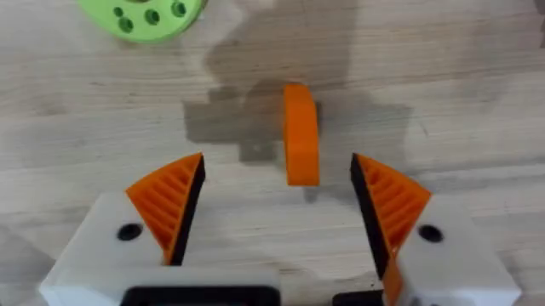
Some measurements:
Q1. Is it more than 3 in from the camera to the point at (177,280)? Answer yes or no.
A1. Yes.

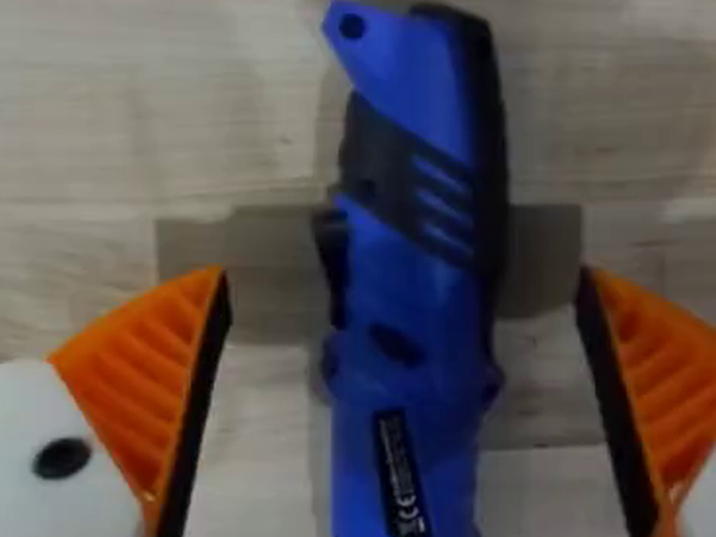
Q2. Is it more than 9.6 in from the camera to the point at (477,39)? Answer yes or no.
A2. No.

